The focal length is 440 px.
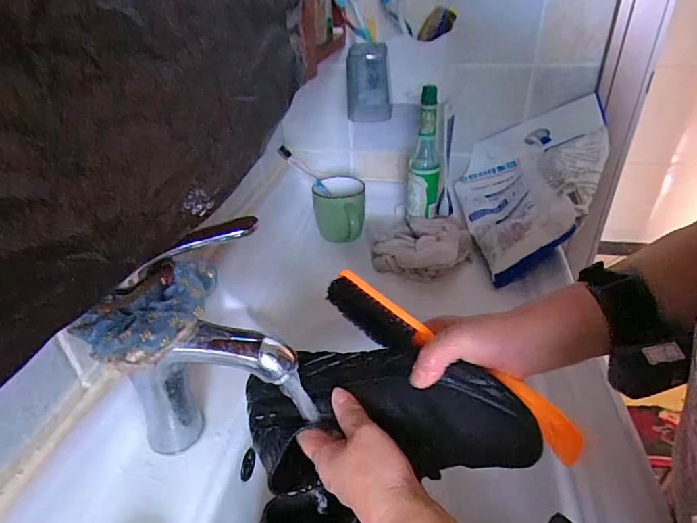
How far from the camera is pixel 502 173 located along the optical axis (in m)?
0.768

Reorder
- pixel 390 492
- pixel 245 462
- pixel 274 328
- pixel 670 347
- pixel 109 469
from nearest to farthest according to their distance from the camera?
pixel 390 492 → pixel 670 347 → pixel 109 469 → pixel 245 462 → pixel 274 328

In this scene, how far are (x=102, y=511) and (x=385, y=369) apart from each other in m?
0.264

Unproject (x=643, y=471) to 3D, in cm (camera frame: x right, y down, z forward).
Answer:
(23.9, 17.0, 35.8)

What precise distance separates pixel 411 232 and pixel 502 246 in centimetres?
13.7

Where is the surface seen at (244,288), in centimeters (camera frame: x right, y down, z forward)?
(-14.4, 3.7, 61.1)

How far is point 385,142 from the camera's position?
0.782 metres

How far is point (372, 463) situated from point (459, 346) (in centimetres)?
10.4

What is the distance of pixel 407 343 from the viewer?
0.362m

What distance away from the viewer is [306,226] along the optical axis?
2.627 feet

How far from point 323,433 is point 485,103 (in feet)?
1.993

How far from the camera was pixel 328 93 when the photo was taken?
30.01 inches

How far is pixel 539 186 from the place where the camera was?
652 millimetres

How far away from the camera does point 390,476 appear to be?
290mm

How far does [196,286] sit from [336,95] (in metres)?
0.560

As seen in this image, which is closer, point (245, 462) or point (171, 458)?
point (171, 458)

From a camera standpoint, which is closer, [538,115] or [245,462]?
[245,462]

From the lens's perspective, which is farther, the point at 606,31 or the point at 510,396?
the point at 606,31

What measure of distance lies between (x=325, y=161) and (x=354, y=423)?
59.4 cm

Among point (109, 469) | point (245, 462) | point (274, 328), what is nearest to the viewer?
point (109, 469)

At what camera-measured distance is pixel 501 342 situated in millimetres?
333

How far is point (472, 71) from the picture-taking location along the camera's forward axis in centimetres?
70.3

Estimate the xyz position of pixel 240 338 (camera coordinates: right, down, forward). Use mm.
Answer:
(-81, 57, 331)
